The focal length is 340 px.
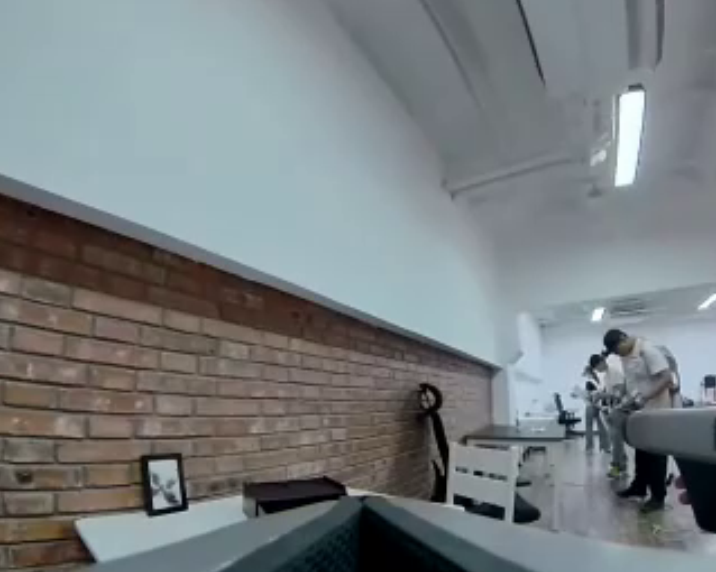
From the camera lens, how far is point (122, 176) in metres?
0.675

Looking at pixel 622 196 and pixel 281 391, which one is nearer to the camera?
pixel 281 391

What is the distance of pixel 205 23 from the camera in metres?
0.940

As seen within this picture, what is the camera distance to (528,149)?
2775 mm

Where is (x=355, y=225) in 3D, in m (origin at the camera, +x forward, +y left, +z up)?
(1.479, 0.010, 0.267)

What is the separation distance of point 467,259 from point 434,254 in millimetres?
854

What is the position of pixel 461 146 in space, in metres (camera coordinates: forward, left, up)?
(2.775, -0.879, 1.205)

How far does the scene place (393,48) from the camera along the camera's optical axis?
77.03 inches

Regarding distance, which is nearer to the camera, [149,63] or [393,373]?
[149,63]

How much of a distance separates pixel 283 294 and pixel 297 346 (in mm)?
200

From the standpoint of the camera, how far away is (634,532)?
170.0 cm

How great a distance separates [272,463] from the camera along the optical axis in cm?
101.7

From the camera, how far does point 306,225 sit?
3.939 feet

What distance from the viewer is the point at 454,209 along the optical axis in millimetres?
2891

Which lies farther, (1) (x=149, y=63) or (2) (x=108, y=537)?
(1) (x=149, y=63)

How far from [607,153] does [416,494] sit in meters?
2.965

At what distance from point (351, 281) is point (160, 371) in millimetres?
794

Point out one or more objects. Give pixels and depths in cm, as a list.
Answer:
- box (295, 490): 76.6 cm
